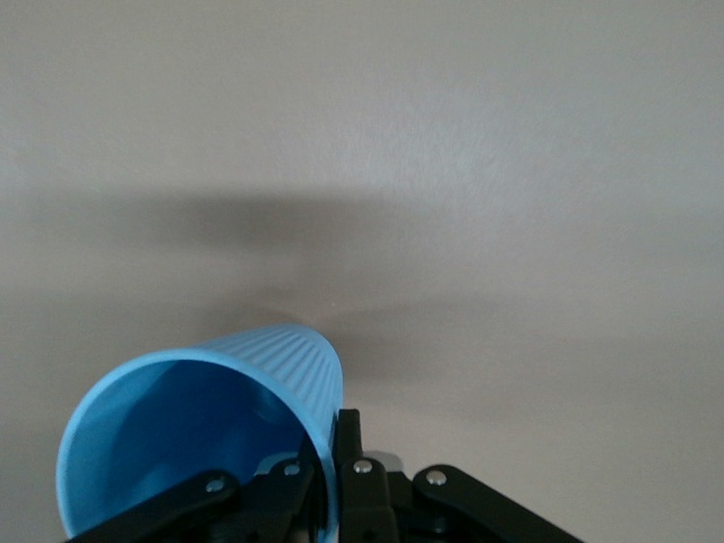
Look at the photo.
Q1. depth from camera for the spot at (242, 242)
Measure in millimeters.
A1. 252 millimeters from the camera.

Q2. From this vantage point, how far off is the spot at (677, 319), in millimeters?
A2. I'd estimate 264 millimeters.

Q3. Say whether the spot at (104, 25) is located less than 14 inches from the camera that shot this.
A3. yes

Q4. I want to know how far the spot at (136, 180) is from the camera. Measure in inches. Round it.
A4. Maybe 10 inches.

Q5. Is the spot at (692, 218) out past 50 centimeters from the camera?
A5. no

